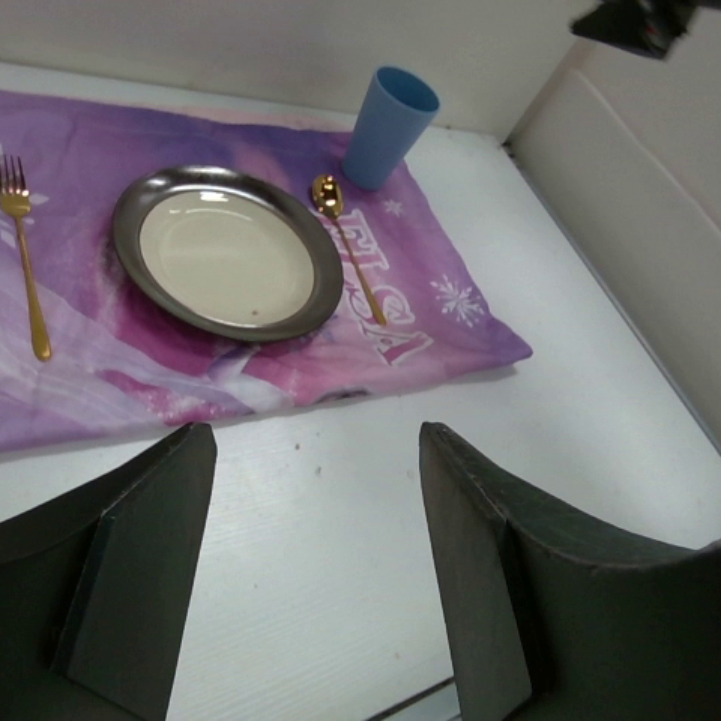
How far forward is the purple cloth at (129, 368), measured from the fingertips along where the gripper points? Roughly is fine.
21 cm
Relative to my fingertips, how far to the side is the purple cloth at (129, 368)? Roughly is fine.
15 cm to the left
